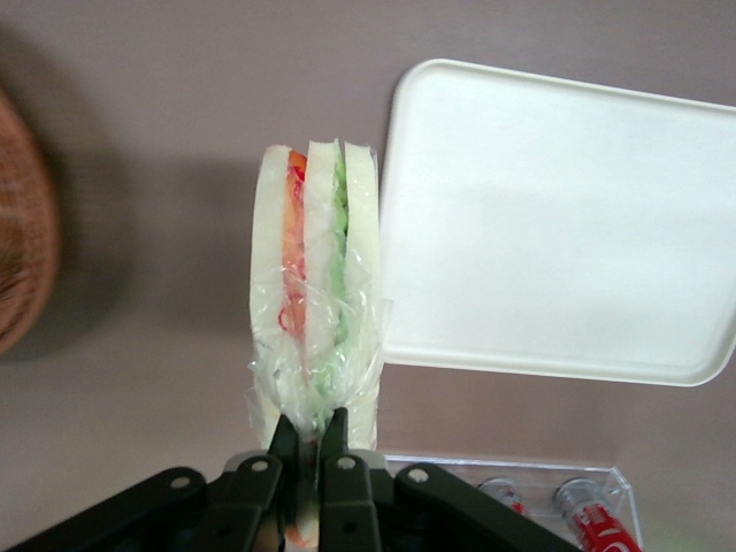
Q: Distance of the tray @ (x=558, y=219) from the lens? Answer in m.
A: 0.400 metres.
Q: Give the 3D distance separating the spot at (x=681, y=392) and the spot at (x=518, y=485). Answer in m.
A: 0.204 metres.
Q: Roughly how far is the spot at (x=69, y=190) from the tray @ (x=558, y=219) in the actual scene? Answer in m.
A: 0.419 metres.
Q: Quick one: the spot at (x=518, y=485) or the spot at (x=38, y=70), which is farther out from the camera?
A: The spot at (x=518, y=485).
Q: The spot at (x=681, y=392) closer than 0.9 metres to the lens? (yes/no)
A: Yes.
